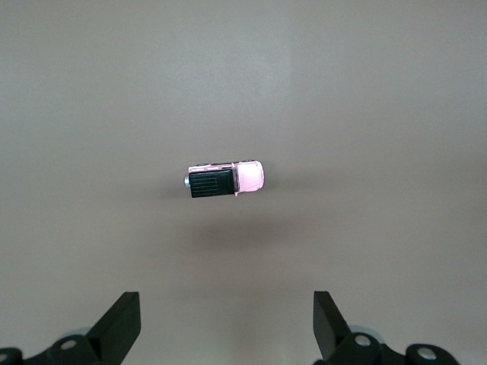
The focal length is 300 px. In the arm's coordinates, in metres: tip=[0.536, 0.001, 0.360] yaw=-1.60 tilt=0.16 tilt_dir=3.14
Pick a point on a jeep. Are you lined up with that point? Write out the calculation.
Jeep: at (226, 179)
Where the gripper would land: (238, 175)
Error right in the picture ≈ -0.019 m
Error up in the picture ≈ -0.004 m
Picture right, in the arm's axes = (cos(yaw), sin(yaw)) = (cos(-1.60), sin(-1.60)) = (-0.029, -1.000)
Picture up, in the arm's axes = (-sin(yaw), cos(yaw)) = (1.000, -0.029)
Move = error right × picture right + error up × picture up = -0.019 × (-0.029, -1.000) + (-0.004) × (1.000, -0.029) = (-0.003, 0.019) m
Goal = tip + move = (0.536, 0.001) + (-0.003, 0.019) = (0.533, 0.020) m
Length of the move = √((-0.003)² + 0.019²) = 0.019 m
Lined up (within 0.02 m)? 0.019 < 0.02, so yes
